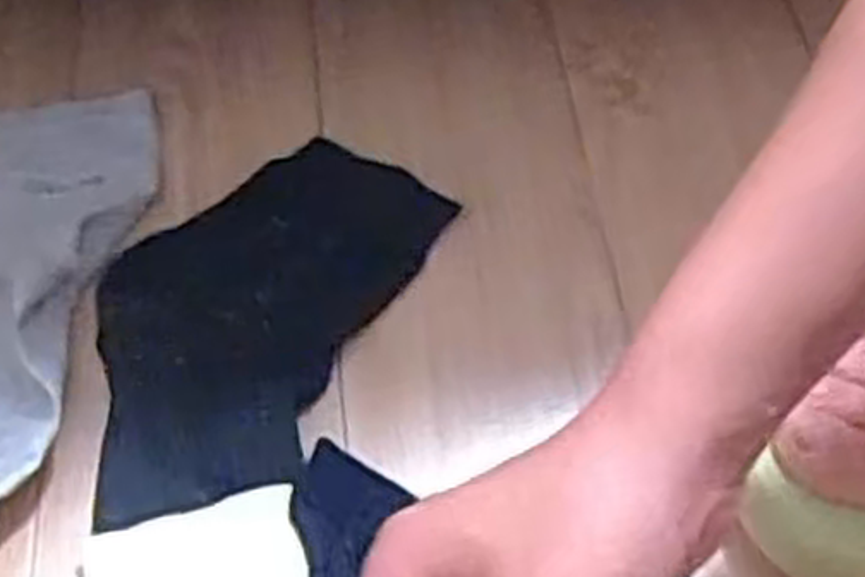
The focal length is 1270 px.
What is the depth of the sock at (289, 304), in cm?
55.1
